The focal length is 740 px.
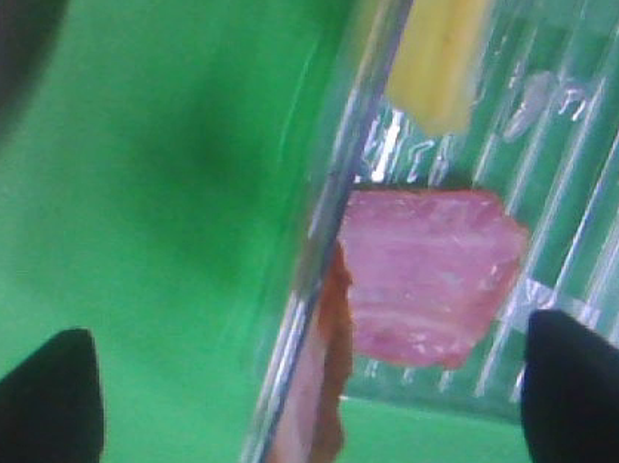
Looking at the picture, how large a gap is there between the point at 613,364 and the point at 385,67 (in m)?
0.055

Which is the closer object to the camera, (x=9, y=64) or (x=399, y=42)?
(x=399, y=42)

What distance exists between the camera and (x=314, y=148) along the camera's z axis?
18.0 centimetres

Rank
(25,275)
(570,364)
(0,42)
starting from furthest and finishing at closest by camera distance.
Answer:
(25,275) → (0,42) → (570,364)

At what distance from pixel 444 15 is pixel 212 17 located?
0.269 feet

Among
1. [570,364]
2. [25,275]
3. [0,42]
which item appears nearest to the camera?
[570,364]

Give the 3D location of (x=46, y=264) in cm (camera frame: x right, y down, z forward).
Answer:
(-6.3, 0.8, 17.9)

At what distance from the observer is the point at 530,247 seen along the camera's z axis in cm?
19.8

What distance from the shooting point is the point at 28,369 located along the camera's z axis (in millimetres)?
102

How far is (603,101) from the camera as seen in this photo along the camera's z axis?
187 mm

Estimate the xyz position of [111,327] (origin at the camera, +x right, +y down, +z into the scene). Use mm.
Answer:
(-50, 24, 188)

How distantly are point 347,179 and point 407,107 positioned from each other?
29 mm

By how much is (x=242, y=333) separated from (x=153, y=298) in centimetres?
2.5

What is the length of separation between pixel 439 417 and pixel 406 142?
84 mm

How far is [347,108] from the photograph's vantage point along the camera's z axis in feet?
0.435

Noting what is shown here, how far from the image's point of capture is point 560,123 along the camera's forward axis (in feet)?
0.614

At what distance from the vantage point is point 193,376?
19.8 centimetres

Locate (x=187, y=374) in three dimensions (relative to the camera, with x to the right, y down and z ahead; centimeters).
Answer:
(-3.2, 3.8, 19.8)

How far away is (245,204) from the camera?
18.2 cm

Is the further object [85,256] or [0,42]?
[85,256]

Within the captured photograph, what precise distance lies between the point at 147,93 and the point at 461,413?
124 mm

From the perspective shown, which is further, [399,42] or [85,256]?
[85,256]

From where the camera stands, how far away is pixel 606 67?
0.184 m
